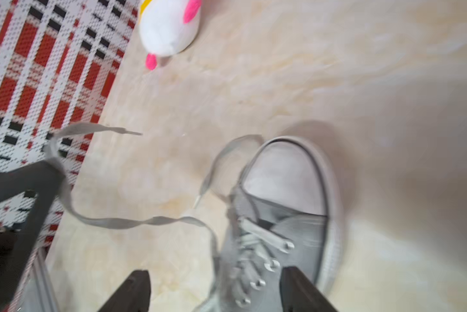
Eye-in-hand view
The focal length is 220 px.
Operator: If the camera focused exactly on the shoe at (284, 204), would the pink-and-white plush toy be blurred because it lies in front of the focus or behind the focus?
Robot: Behind the focus
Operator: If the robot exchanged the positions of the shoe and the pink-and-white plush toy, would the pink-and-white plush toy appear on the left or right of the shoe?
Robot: Right
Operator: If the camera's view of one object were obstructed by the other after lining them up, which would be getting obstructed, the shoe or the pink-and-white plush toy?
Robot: The pink-and-white plush toy
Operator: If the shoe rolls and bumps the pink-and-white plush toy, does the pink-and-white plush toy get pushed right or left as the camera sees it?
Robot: Left
